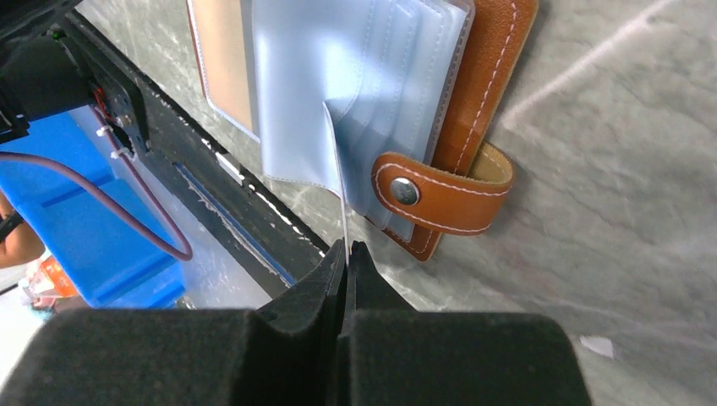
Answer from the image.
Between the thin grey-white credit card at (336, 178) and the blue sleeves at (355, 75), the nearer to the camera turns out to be the blue sleeves.
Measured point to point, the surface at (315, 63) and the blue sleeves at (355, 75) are 1.7 cm apart.
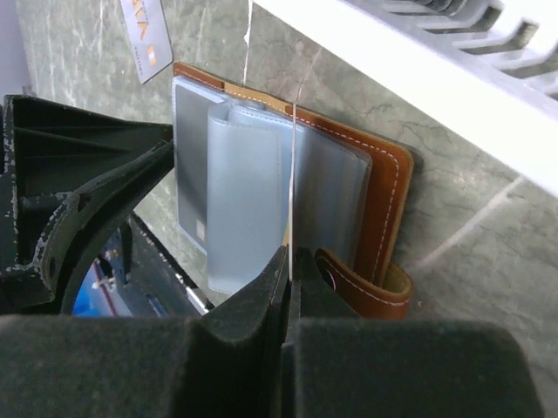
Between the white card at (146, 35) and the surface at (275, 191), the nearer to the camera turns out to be the surface at (275, 191).
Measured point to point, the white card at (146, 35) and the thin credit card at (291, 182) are 16.3 cm apart.
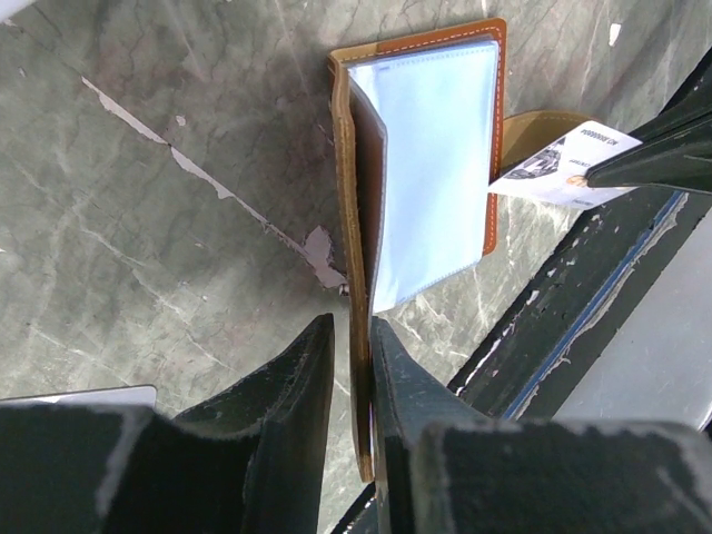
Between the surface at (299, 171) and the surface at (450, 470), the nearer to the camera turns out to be the surface at (450, 470).
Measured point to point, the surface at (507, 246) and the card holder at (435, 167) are 8.2 cm apart.
